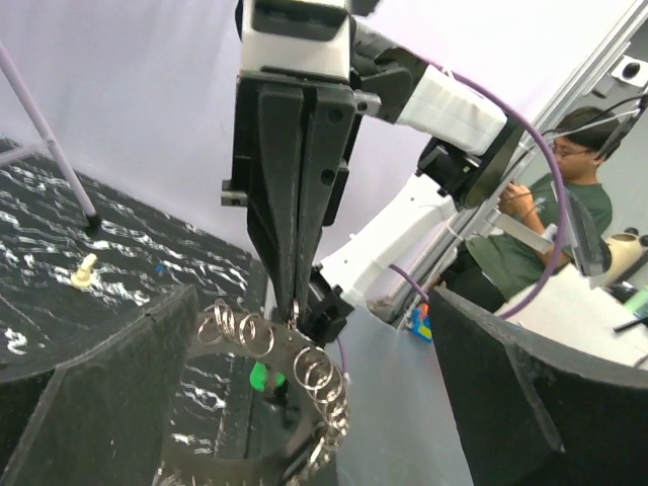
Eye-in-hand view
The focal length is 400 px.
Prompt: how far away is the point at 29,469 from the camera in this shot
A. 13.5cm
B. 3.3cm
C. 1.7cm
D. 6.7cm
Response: D. 6.7cm

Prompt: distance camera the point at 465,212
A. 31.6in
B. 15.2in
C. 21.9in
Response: A. 31.6in

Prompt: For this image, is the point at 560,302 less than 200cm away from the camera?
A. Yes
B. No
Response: B. No

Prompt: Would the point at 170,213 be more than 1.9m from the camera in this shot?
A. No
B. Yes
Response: A. No

